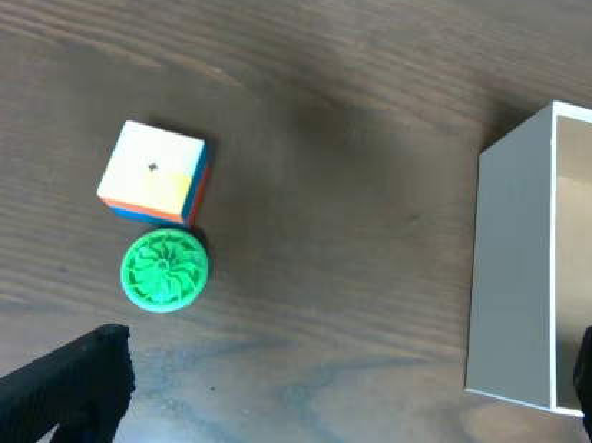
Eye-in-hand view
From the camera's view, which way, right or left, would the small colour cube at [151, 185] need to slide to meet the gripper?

right

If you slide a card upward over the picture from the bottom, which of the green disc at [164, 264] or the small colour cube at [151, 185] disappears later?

the small colour cube

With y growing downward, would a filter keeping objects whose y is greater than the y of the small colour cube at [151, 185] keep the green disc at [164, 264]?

yes

